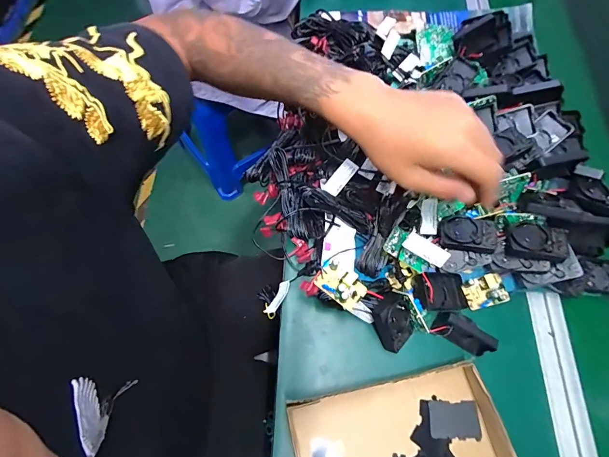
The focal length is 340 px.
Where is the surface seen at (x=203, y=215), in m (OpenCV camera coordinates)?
(-0.392, -0.050, 1.319)

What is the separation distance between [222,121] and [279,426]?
852 millimetres

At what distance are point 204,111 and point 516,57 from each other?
2.446 ft

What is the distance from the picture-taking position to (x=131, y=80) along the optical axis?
0.270 meters

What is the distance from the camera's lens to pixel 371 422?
0.360 metres

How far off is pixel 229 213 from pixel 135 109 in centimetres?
106.9

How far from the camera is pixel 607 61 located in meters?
0.901

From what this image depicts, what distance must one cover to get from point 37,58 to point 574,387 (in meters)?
0.570

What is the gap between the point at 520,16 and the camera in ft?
1.879

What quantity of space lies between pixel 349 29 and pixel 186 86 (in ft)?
1.030

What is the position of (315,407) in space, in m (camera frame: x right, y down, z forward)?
(0.012, 0.192, 0.364)

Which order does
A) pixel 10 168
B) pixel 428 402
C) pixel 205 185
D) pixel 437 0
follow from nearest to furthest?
pixel 10 168
pixel 428 402
pixel 437 0
pixel 205 185

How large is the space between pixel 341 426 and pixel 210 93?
0.785 meters

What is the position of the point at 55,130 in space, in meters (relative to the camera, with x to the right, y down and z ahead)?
(-0.144, -0.057, 0.196)

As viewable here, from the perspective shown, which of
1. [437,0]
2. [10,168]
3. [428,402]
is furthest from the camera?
[437,0]

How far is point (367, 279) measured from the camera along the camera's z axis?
0.394 m

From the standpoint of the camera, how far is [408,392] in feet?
1.211

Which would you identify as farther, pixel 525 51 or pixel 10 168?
pixel 525 51

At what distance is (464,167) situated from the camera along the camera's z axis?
28.1cm

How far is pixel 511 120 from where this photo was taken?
45.2 cm

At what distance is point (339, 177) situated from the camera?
395 millimetres

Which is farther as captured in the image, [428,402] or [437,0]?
[437,0]

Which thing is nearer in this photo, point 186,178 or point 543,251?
point 543,251
